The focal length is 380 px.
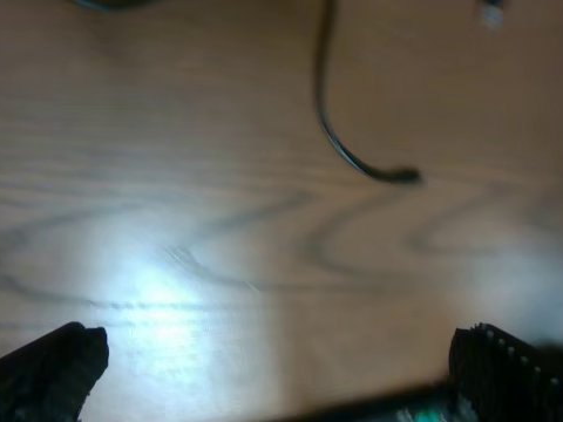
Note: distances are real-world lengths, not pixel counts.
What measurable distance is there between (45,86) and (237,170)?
116 mm

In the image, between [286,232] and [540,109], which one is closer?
[286,232]

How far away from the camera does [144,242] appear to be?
24.4 centimetres

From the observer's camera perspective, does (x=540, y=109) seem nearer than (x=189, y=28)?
No

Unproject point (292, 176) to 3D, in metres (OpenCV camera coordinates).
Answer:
(0.008, -0.024, 0.265)

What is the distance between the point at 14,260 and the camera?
0.723 ft

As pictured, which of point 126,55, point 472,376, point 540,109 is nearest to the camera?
point 472,376

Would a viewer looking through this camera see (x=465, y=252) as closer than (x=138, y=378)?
No

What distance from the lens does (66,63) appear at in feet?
0.66

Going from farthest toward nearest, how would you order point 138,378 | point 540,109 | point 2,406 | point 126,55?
point 540,109
point 138,378
point 126,55
point 2,406

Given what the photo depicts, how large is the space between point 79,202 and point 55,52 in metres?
0.08

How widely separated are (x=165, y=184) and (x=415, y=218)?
0.653 feet

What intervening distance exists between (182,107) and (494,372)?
205 mm

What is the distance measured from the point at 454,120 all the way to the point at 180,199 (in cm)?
21.8

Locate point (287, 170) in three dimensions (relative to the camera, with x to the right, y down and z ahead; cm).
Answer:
(0.4, -2.8, 26.3)

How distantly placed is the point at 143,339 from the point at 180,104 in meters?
0.16

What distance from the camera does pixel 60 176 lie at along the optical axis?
8.51 inches

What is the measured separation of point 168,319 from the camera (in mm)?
265

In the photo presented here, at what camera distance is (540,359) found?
6.9 cm

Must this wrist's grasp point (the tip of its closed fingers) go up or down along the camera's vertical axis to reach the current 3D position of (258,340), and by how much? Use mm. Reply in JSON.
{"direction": "down", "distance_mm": 67}

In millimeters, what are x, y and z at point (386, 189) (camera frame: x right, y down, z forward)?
(81, -17, 295)

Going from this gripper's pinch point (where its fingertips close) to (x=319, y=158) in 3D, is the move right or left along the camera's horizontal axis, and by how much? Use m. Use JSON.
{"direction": "right", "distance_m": 0.028}

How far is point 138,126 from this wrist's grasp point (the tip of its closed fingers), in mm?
173

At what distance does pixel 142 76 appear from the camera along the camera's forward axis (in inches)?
8.50

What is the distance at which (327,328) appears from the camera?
0.32 meters

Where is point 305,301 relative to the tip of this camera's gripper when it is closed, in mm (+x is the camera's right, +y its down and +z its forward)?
(20, 38, 205)

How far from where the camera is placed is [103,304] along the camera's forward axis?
24.6 centimetres
